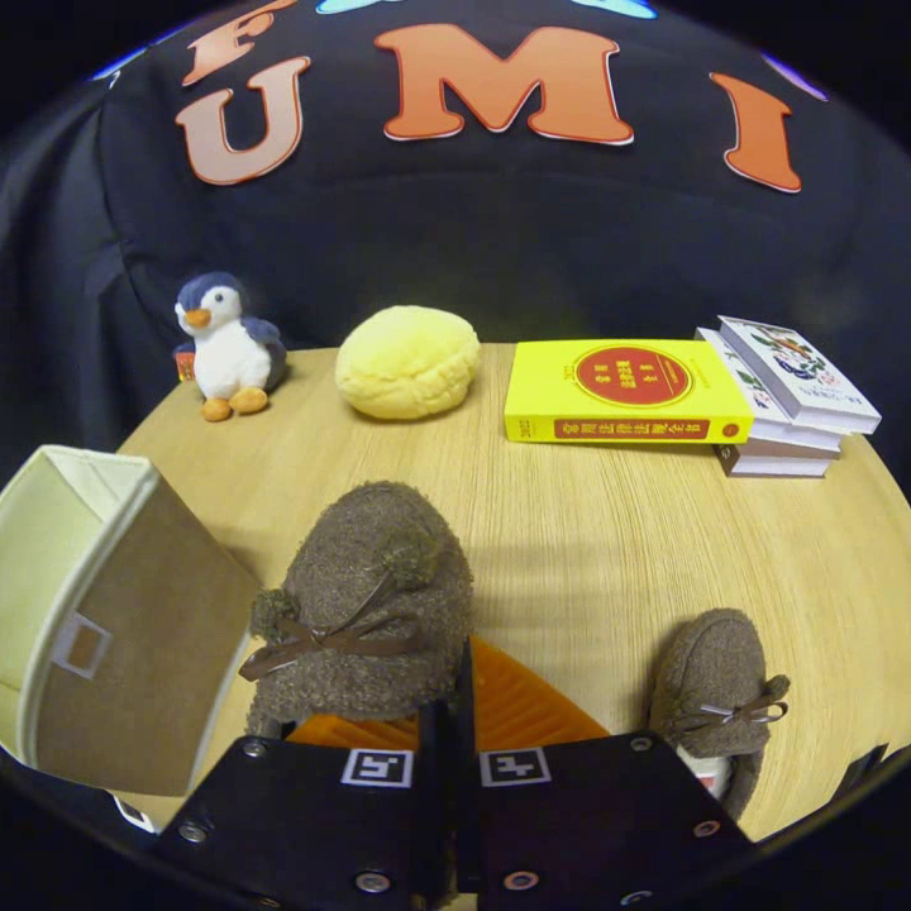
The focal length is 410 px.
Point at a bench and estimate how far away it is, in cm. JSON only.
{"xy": [590, 532], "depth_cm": 34.2}
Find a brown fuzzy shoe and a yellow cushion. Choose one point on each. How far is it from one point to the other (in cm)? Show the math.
Brown fuzzy shoe: pixel (362, 609), depth ≈ 11.9 cm
Yellow cushion: pixel (406, 362), depth ≈ 41.9 cm
Gap in the image plane ≈ 18.1 cm
Depth gap = 41.9 - 11.9 = 30.0 cm
Straight-line distance = √(gap in the image plane² + depth gap²) = √(18.1² + 30.0²) = 35.0 cm
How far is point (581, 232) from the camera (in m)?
0.482
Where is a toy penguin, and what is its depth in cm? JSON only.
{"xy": [225, 344], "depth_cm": 47.5}
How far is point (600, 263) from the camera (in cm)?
51.1
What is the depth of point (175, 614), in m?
0.209
